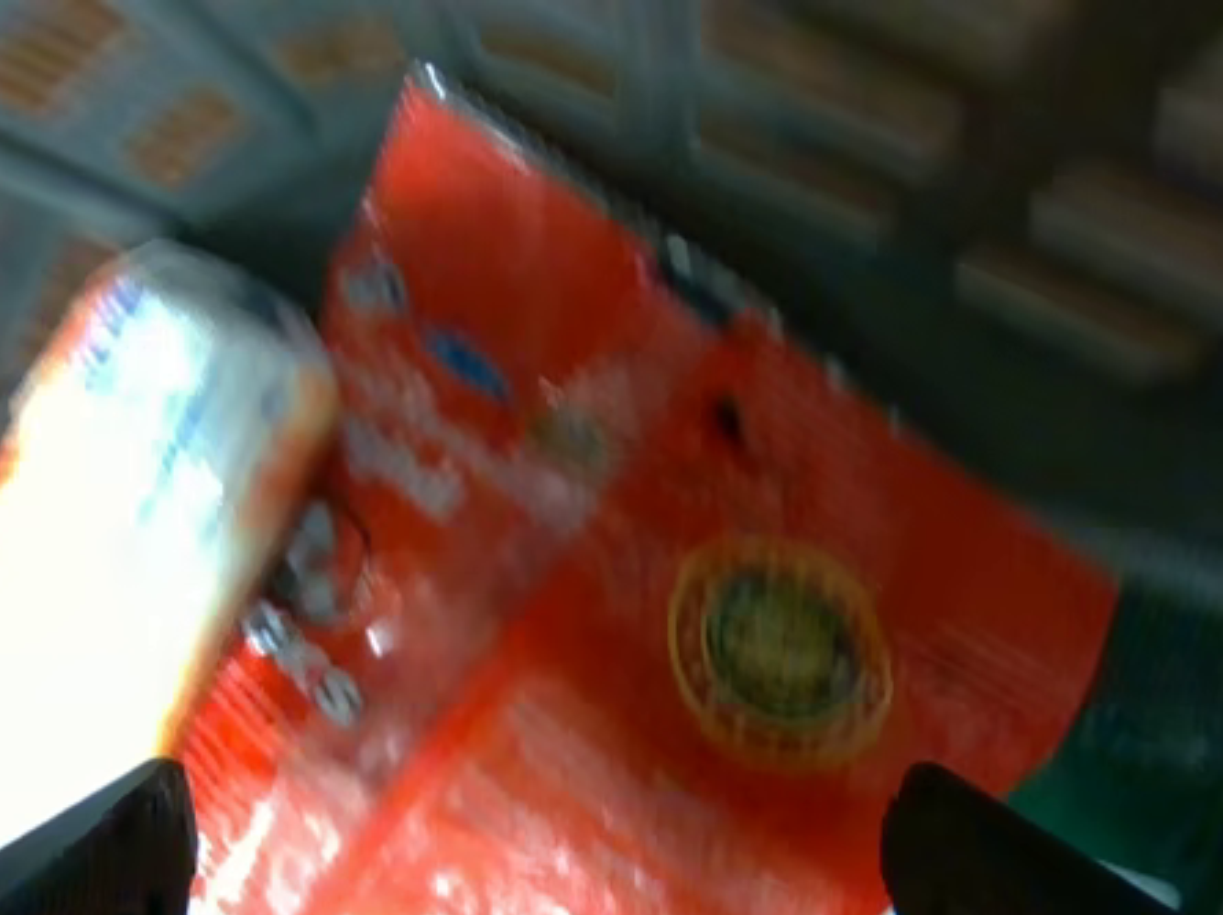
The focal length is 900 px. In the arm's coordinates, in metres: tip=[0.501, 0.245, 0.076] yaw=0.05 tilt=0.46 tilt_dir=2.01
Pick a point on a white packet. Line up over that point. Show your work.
White packet: pixel (86, 575)
Where the gripper would land: (545, 767)
Gap right in the image: about -0.048 m
Gap up in the image: about 0.024 m
Image right, in the arm's axes = (cos(yaw), sin(yaw)) = (cos(0.05), sin(0.05)) = (0.999, 0.050)
Image up, in the arm's axes = (-sin(yaw), cos(yaw)) = (-0.050, 0.999)
Move = gap right * image right + gap up * image up = -0.048 * (0.999, 0.050) + 0.024 * (-0.050, 0.999) = (-0.049, 0.022) m
Goal = tip + move = (0.501, 0.245) + (-0.049, 0.022) = (0.452, 0.267) m
Distance to move = sqrt((-0.049)^2 + 0.022^2) = 0.054 m
Already lined up (within 0.02 m)? 0.054 >= 0.02, so no
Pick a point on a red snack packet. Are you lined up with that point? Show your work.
Red snack packet: pixel (691, 605)
Where the gripper would land: (545, 767)
Gap right in the image: about 0.017 m
Gap up in the image: about 0.019 m
Image right, in the arm's axes = (cos(yaw), sin(yaw)) = (cos(0.05), sin(0.05)) = (0.999, 0.050)
Image up, in the arm's axes = (-sin(yaw), cos(yaw)) = (-0.050, 0.999)
Move = gap right * image right + gap up * image up = 0.017 * (0.999, 0.050) + 0.019 * (-0.050, 0.999) = (0.016, 0.020) m
Goal = tip + move = (0.501, 0.245) + (0.016, 0.020) = (0.517, 0.265) m
Distance to move = sqrt(0.016^2 + 0.020^2) = 0.026 m
Lined up (within 0.02 m)? 0.026 >= 0.02, so no
